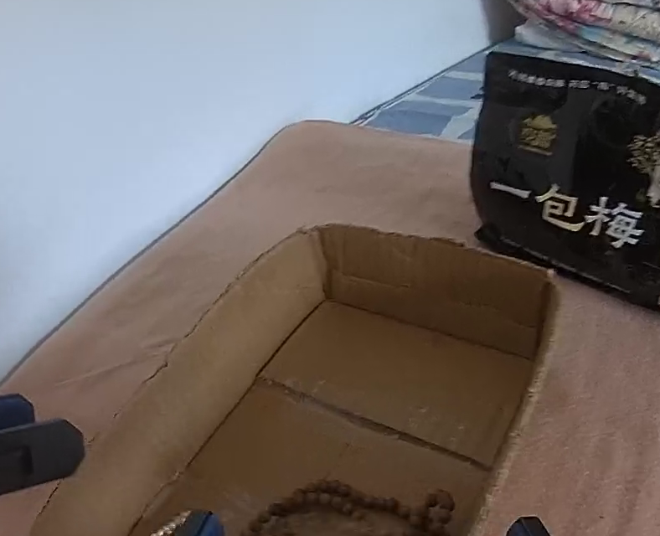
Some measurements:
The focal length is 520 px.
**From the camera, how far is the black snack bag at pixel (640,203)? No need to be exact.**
Roughly 293 millimetres.

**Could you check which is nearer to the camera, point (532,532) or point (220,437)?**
Point (532,532).

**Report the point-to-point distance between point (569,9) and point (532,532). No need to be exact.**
Roughly 1062 millimetres.

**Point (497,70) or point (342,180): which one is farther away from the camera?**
Point (342,180).

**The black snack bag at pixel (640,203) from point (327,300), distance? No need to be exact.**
Roughly 225 millimetres.

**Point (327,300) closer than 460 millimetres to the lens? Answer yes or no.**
Yes.

